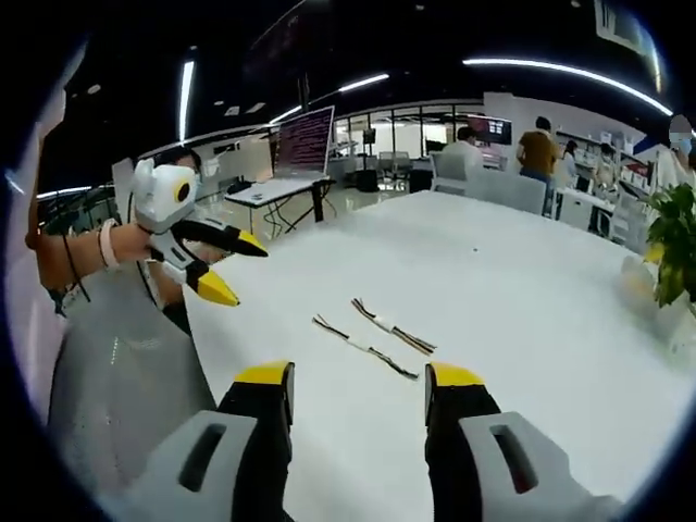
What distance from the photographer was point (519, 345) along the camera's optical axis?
251mm

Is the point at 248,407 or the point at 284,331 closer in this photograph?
the point at 248,407

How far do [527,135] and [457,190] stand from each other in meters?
1.166

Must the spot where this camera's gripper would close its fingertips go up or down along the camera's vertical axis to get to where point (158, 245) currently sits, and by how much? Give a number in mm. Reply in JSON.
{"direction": "up", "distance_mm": 79}

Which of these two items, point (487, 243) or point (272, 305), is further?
point (487, 243)

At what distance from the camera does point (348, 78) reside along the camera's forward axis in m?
3.604

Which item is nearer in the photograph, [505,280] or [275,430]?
[275,430]

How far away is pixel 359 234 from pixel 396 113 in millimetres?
6051

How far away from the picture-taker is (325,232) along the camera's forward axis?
69.3 centimetres

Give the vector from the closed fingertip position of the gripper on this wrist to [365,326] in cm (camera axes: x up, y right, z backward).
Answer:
(-3.3, 0.4, -19.9)

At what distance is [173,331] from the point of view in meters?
0.274

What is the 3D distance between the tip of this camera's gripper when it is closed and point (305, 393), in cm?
15.4

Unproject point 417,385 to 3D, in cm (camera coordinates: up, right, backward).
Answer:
(-13.7, 7.0, -23.1)

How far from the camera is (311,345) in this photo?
30.0 cm

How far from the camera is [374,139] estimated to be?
4.528m

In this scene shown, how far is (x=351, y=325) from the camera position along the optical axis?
0.331m

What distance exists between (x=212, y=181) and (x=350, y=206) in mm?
3499

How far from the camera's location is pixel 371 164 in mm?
5281

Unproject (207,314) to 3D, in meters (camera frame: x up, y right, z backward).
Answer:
(-0.092, -0.278, -0.361)

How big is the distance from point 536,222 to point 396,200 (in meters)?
0.640

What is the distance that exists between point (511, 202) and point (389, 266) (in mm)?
882

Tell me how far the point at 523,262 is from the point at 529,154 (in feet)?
7.603

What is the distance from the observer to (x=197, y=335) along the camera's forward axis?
31.0 cm

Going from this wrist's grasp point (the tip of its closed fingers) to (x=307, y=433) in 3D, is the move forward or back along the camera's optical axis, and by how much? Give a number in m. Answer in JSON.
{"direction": "forward", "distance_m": 0.058}

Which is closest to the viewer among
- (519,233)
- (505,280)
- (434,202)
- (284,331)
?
(284,331)

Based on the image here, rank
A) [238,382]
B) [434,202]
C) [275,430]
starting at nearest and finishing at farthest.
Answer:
[275,430], [238,382], [434,202]

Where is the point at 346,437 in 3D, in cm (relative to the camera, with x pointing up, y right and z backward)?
(-17.0, -0.9, -18.2)
